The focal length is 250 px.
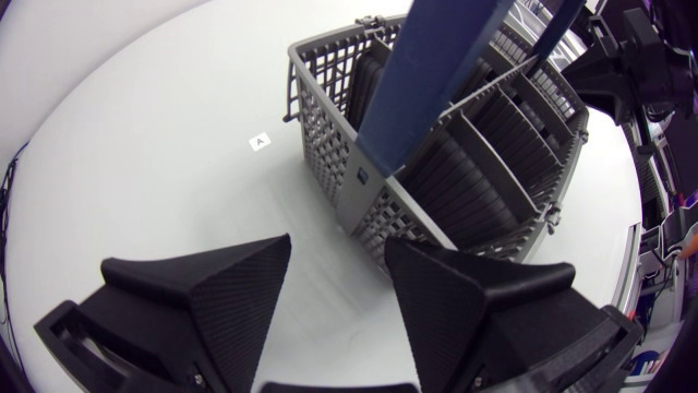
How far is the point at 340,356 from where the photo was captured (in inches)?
6.08

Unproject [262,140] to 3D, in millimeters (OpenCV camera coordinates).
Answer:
(-72, -36, 223)

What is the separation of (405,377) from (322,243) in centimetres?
13.6

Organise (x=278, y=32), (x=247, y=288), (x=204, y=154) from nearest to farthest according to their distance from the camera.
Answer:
(x=247, y=288)
(x=204, y=154)
(x=278, y=32)

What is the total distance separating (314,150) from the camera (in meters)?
0.175

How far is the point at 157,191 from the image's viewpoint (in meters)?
0.192

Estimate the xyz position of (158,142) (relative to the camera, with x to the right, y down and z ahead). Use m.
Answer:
(-0.193, -0.038, 0.212)

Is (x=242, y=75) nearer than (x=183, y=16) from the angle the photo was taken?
Yes

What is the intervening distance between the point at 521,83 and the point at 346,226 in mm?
186

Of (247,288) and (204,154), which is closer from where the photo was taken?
(247,288)

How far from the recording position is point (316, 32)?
300mm

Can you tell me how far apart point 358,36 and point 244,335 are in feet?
0.562

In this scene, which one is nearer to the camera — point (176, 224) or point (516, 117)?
point (516, 117)

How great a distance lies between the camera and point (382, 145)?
0.305ft

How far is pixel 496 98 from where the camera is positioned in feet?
0.490

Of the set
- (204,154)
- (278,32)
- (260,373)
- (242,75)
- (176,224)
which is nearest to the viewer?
(260,373)

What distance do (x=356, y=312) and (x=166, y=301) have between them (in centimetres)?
16.2

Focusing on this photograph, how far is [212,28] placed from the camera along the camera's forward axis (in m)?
0.297

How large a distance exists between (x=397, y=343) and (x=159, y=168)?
270mm

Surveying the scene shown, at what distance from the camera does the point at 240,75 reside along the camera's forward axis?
255 millimetres

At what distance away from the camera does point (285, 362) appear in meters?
0.148

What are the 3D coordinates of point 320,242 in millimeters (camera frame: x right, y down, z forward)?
(-15, 51, 190)

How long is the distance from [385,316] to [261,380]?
4.50 inches
